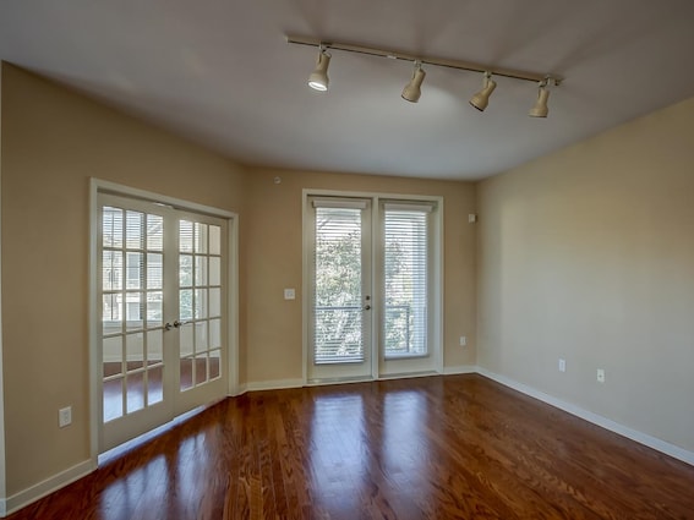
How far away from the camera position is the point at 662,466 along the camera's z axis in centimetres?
262

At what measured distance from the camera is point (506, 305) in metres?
4.53

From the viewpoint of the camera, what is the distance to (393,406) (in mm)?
3742

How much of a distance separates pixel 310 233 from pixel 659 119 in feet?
11.0

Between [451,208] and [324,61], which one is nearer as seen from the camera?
[324,61]

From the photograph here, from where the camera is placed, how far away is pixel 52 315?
7.52 feet

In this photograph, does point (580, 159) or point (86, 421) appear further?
point (580, 159)

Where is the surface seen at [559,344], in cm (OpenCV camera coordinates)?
(218, 86, 378)

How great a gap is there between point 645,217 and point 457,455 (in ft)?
7.93

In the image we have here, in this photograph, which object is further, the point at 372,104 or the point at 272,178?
the point at 272,178

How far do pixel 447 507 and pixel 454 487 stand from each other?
0.73ft

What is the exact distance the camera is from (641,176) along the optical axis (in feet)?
9.90

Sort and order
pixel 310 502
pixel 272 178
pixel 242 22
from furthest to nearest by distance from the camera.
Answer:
pixel 272 178 → pixel 310 502 → pixel 242 22

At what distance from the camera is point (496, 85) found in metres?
2.35

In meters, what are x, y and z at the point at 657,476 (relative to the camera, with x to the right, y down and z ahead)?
(2.09, 1.46, 2.49)

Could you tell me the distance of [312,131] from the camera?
10.4 ft

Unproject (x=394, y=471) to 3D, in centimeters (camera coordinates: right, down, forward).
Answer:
(33, 146, 252)

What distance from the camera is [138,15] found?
5.66ft

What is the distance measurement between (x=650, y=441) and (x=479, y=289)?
7.84 ft

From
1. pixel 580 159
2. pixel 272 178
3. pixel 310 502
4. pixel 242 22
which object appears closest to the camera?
pixel 242 22

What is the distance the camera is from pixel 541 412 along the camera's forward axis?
361 cm

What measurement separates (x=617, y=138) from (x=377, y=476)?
336cm

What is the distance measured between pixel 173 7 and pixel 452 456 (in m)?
3.23
